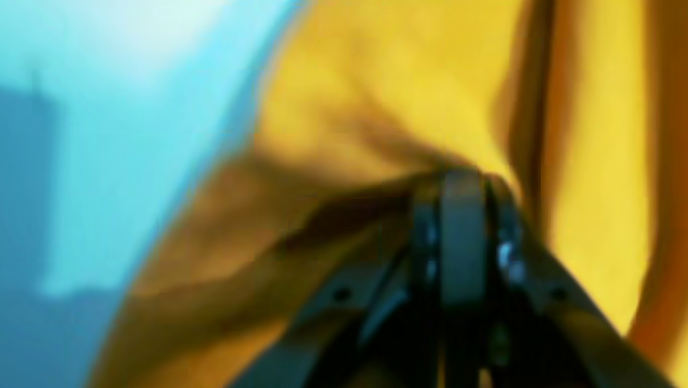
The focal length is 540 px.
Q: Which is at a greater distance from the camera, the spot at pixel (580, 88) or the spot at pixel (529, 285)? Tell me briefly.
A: It's the spot at pixel (580, 88).
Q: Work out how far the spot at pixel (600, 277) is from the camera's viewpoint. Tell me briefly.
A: I'd say 13.0 cm.
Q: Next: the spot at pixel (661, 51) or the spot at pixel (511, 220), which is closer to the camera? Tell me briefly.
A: That would be the spot at pixel (511, 220).
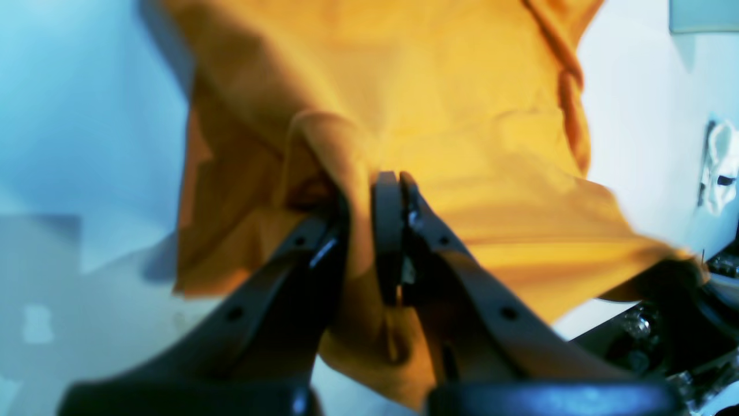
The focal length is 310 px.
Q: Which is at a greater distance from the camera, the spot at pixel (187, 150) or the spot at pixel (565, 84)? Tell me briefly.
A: It's the spot at pixel (565, 84).
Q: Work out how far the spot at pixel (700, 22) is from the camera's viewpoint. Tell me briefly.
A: I'd say 42.0 cm.
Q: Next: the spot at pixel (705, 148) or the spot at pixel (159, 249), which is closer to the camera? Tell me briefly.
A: That would be the spot at pixel (159, 249).
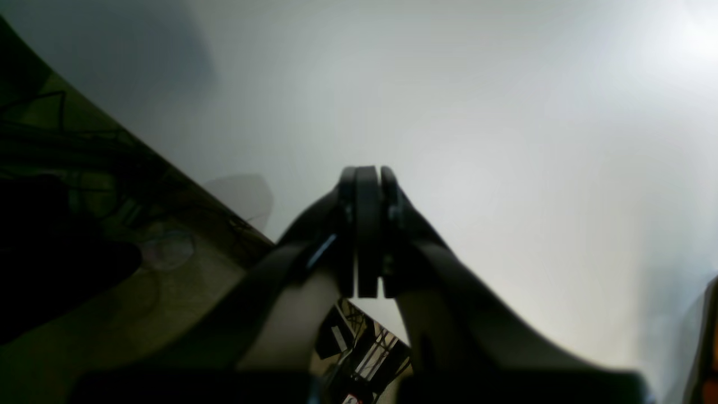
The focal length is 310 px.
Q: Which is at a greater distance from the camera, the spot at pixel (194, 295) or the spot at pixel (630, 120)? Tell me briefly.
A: It's the spot at pixel (194, 295).
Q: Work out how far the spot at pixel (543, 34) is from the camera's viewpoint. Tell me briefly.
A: I'd say 24.2 cm.
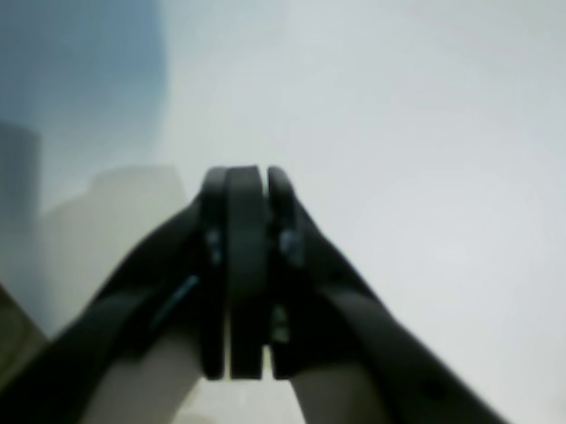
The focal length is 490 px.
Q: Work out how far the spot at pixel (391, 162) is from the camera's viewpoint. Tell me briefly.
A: I'd say 18.0 cm.
